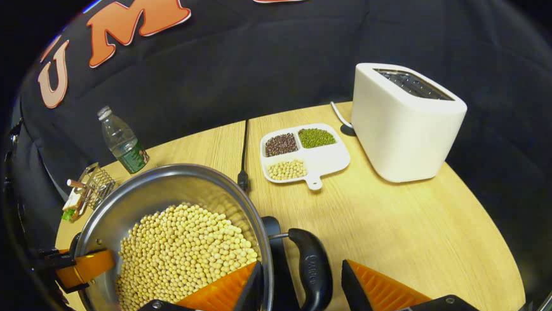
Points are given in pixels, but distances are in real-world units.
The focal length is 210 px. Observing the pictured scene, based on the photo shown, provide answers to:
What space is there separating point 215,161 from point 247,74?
0.26 meters

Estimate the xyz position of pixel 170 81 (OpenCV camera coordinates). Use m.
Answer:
(-0.281, -0.226, 0.454)

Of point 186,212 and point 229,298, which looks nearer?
point 229,298

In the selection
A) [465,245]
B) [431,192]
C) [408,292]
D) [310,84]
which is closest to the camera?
[408,292]

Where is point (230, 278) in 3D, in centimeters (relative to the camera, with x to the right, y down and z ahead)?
(-3.2, 8.7, 10.7)

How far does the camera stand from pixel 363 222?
227 mm

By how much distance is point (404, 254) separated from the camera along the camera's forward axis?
177mm

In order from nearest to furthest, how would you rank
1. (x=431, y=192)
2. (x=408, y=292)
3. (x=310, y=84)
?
(x=408, y=292) → (x=431, y=192) → (x=310, y=84)

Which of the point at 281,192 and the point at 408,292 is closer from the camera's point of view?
the point at 408,292

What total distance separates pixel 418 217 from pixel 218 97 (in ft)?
1.75

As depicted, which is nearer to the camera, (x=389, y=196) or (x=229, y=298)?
(x=229, y=298)

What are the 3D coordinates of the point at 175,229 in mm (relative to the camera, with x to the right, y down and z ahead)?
(-120, 92, 200)

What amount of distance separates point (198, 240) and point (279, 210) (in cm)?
12.1

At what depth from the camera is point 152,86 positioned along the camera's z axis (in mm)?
449

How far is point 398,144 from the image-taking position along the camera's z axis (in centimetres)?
21.6

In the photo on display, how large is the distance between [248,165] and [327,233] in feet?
0.64

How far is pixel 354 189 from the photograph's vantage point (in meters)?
0.27

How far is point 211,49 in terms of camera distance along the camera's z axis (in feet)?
1.34

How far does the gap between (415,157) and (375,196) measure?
0.08 m

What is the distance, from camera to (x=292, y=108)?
21.74 inches

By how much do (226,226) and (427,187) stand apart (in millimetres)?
289

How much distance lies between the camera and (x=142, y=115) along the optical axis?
0.51 m

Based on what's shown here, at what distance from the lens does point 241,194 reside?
0.539 feet
